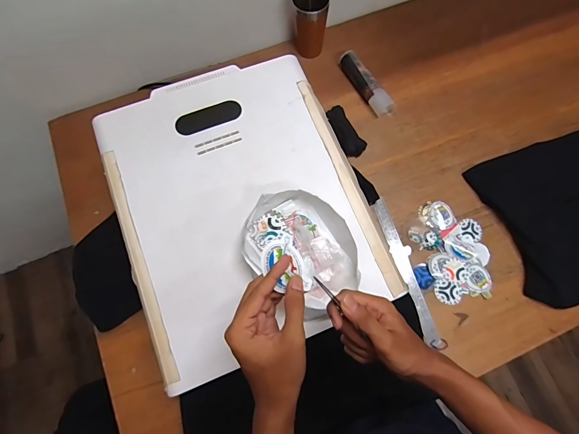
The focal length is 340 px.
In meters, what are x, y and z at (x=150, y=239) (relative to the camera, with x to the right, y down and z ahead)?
(-0.226, 0.036, 0.571)

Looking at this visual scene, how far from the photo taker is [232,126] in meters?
0.632

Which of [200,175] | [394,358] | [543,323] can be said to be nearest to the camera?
[394,358]

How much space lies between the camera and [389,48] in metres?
0.907

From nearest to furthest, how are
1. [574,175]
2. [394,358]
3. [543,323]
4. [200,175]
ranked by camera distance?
1. [394,358]
2. [200,175]
3. [543,323]
4. [574,175]

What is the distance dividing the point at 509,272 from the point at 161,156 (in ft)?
2.413

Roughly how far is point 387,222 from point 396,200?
5.7 cm

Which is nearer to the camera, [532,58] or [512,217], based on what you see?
[512,217]

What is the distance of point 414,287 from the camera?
699mm

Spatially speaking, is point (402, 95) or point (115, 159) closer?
point (115, 159)

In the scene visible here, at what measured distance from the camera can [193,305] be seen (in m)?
0.548

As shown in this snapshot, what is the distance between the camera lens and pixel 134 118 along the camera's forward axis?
638 mm

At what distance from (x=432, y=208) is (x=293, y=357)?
538 millimetres

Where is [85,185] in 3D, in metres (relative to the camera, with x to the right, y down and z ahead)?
(-0.460, -0.072, 0.798)

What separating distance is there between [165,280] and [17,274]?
4.668ft

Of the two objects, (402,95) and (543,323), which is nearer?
(543,323)

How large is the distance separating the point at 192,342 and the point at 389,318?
1.033ft

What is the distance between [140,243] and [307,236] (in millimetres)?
274

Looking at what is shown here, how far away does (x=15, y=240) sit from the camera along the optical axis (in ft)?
4.928

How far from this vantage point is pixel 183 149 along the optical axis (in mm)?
621

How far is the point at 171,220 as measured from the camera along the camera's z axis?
1.905 feet

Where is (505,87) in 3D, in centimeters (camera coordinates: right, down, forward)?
(54.6, -32.7, 83.2)

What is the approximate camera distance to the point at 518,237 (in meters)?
0.701
